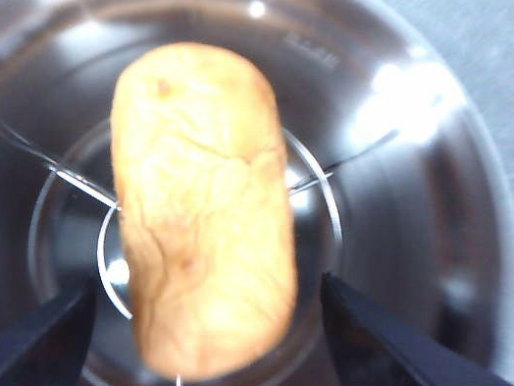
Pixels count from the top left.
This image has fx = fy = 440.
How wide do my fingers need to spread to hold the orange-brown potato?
Somewhere near 4.4 centimetres.
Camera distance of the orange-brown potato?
It's roughly 10.7 centimetres from the lens.
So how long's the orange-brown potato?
Approximately 8.5 centimetres.
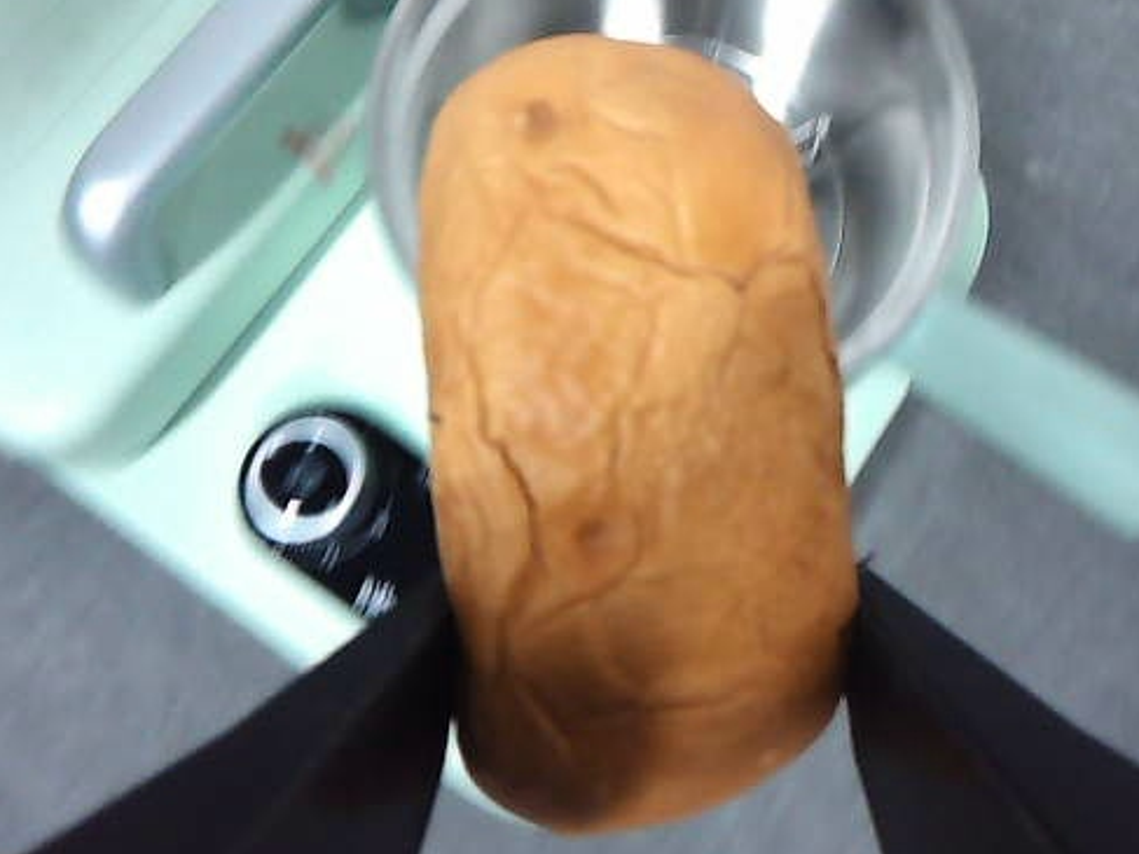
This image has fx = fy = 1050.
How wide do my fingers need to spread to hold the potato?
Somewhere near 4.3 centimetres.
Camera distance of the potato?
It's roughly 10.2 centimetres from the lens.
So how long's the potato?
Approximately 8.1 centimetres.
